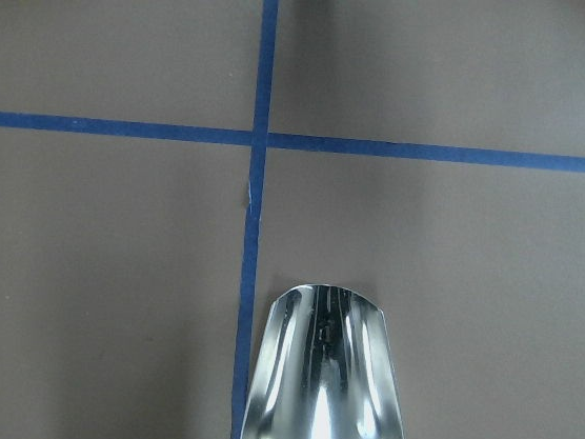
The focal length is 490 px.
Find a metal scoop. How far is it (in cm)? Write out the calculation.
Position in the image: (321, 436)
Endpoints: (249, 395), (396, 395)
Size in the image = 396 - 249 = 147 px
True size ≈ 9.4 cm
Distance from the camera = focal length * true size / size in the image = 490 * 9.4 / 147 = 31.3 cm
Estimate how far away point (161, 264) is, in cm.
32.6
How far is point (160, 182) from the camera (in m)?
0.327
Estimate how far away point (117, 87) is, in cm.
32.7
